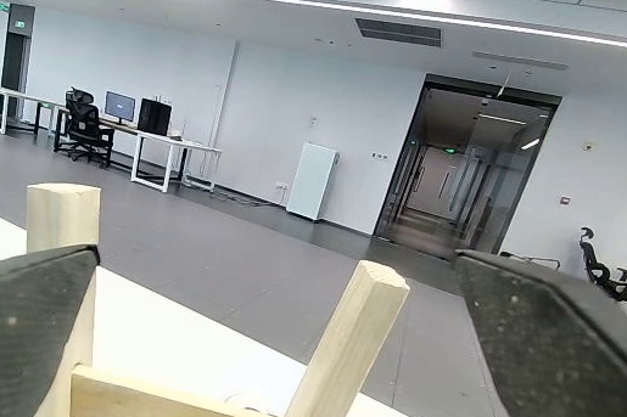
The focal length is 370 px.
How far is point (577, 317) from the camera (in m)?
0.058
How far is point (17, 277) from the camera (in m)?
0.065
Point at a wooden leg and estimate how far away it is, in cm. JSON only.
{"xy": [375, 293], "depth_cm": 17.2}
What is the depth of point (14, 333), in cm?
6.5
